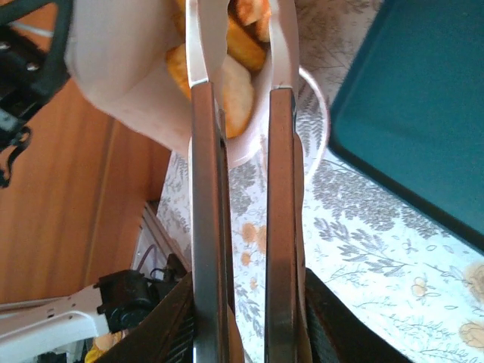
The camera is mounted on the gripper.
**For this frame, decide whether the end effector is aligned with the fake bread at x=239, y=92 to within 0.009 m. Reply YES or NO.**
NO.

**How much reach is still needed along the approach axis to get level with the floral cloth at x=411, y=280? (in metres) A rough figure will do. Number only.**
0.11

**Please estimate the fingertips' distance from the teal tray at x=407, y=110. (in metres) A rough figure will do. Number only.**
0.23

**The floral cloth at x=411, y=280, left or right of the fingertips, and how much? (in metres) A rough figure will do.**
0.14 right

**Is the fake bread at x=239, y=92 beyond where the jaws end up after a 0.5 m advance along their pointing direction? Reply YES or NO.**
NO.

